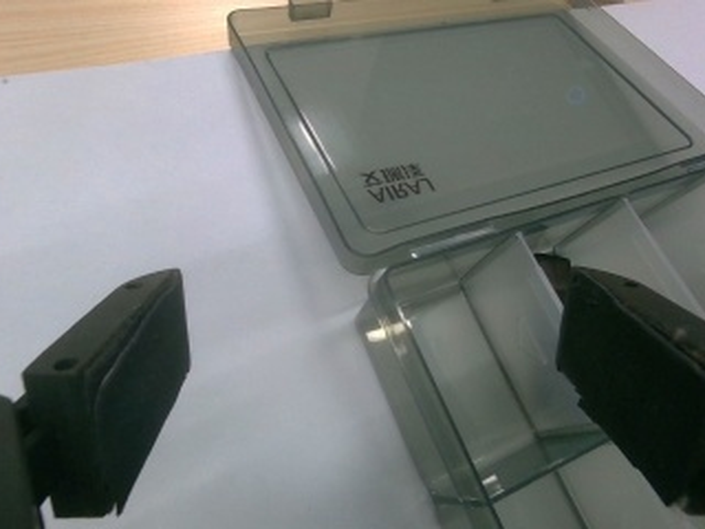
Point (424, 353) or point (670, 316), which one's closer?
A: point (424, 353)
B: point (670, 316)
B

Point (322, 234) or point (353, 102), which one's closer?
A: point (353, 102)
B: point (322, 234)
B

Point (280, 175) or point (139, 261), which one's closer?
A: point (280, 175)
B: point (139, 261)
B

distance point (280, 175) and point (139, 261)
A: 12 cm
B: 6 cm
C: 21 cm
B

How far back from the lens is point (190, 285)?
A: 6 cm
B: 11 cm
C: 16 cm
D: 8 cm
C

